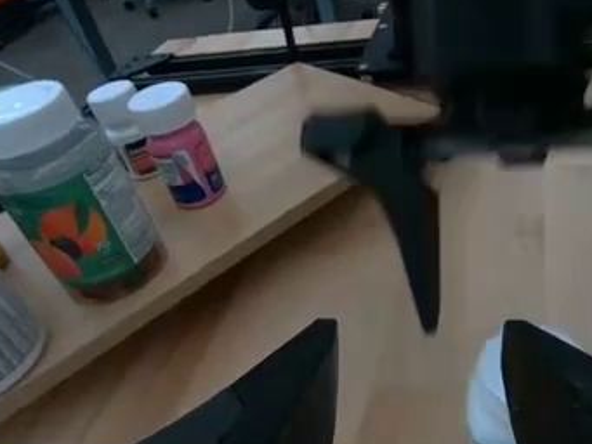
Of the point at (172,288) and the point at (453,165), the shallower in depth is the point at (172,288).
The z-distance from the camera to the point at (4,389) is 30.4 centimeters.
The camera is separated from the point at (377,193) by 23.6 centimeters.
